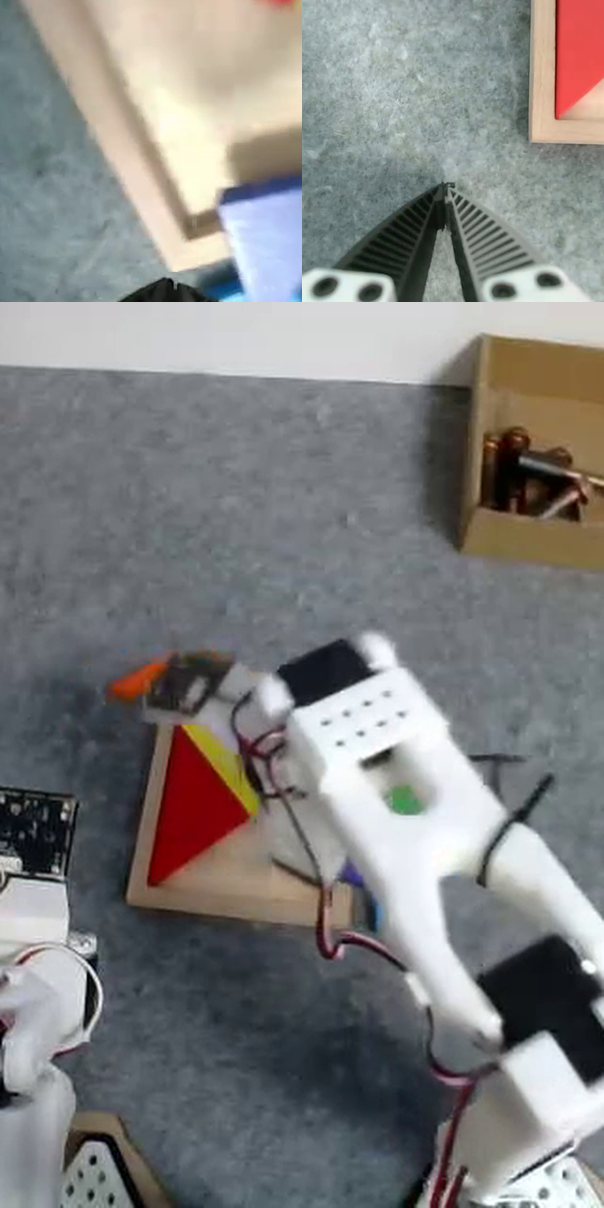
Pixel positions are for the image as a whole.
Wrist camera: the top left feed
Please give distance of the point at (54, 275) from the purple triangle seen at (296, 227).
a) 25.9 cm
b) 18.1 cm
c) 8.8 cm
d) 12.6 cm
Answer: c) 8.8 cm
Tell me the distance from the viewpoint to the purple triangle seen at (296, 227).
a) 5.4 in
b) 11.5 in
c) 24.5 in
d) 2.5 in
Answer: a) 5.4 in
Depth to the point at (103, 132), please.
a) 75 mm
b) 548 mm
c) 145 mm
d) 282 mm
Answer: c) 145 mm
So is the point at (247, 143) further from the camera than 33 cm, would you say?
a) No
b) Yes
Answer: a) No
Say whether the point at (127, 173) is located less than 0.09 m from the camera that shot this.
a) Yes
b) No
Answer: b) No
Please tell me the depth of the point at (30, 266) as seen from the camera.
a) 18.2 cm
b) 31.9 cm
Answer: a) 18.2 cm
